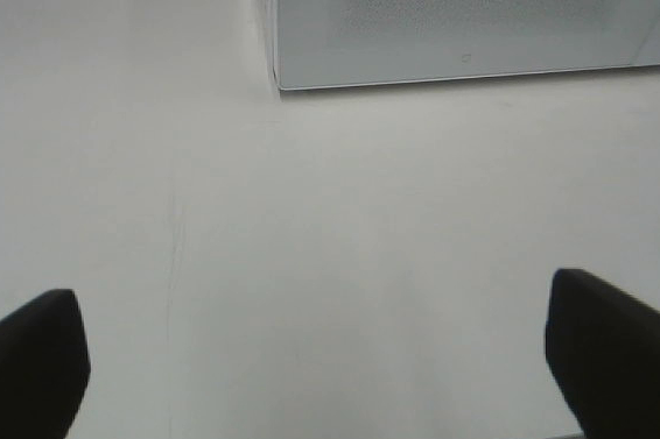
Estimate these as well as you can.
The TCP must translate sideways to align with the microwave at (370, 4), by 4.8cm right.
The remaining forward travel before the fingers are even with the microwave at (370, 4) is 40.4cm.
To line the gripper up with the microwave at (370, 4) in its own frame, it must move 3.8cm up.
